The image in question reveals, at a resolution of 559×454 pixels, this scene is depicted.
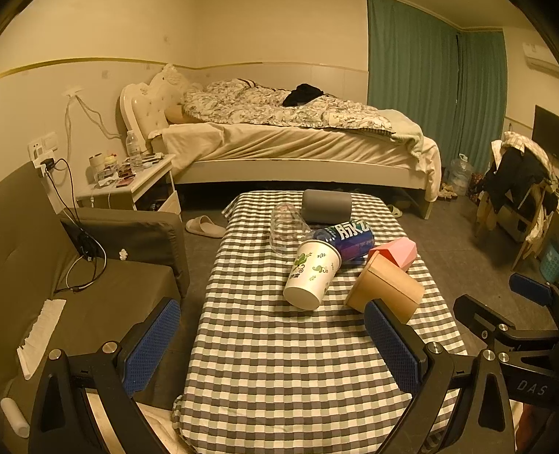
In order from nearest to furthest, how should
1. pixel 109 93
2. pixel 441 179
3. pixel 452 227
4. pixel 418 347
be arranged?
pixel 418 347
pixel 109 93
pixel 452 227
pixel 441 179

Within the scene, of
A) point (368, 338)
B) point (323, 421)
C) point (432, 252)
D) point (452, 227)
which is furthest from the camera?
point (452, 227)

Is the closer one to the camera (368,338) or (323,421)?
(323,421)

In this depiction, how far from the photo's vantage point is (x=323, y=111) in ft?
4.248

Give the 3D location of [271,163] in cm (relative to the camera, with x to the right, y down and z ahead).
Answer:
(-4.3, -37.1, 127.9)

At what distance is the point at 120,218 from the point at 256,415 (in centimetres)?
72.5

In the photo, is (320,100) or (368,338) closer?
(368,338)

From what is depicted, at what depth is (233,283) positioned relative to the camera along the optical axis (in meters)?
0.342

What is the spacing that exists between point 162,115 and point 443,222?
234.1 centimetres

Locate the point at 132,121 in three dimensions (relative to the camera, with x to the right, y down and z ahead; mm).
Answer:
(-884, -658, 1049)

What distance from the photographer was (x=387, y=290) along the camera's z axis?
246 mm

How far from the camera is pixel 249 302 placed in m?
0.314

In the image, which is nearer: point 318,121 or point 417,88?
point 318,121

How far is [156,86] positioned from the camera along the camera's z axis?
127.3 centimetres

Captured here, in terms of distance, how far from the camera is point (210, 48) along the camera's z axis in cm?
197.1

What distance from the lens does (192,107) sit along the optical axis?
1.350 meters

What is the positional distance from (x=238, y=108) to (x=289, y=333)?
5.072ft

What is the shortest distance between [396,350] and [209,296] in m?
0.294

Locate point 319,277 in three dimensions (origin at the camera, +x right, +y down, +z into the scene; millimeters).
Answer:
(53, 66, 288)

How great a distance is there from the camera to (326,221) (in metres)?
0.458

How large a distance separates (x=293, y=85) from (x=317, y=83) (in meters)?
0.296

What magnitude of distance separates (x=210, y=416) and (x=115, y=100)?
155.8 cm

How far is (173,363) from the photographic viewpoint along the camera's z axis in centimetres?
63.5
